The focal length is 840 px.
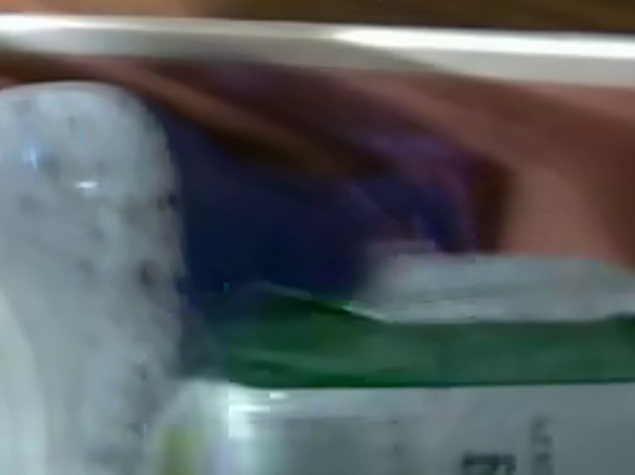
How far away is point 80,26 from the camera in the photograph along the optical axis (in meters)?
0.113

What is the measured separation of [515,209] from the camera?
0.172 meters

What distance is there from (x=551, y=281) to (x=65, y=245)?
5.4 centimetres

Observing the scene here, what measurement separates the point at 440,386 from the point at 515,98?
0.134ft

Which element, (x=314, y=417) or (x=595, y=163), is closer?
(x=314, y=417)

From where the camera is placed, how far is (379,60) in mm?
96

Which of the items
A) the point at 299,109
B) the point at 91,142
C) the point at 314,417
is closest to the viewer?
the point at 314,417

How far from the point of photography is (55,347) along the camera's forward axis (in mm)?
91

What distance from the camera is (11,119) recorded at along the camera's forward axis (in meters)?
0.105

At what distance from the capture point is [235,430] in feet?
0.271

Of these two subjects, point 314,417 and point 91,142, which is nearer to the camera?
point 314,417

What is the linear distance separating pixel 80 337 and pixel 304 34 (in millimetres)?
42

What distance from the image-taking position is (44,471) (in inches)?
3.47

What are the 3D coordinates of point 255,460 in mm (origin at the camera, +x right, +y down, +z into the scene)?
(-6, 22, 82)

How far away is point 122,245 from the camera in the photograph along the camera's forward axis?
9.8cm

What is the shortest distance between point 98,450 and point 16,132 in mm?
39

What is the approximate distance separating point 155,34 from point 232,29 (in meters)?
0.010

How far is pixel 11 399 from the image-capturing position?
0.285ft

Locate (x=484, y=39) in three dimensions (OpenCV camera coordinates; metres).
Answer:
(0.018, -0.021, 0.087)

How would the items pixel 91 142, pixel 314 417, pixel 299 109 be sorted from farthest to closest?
pixel 299 109 → pixel 91 142 → pixel 314 417

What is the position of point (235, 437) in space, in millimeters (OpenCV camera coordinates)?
(-8, 20, 83)
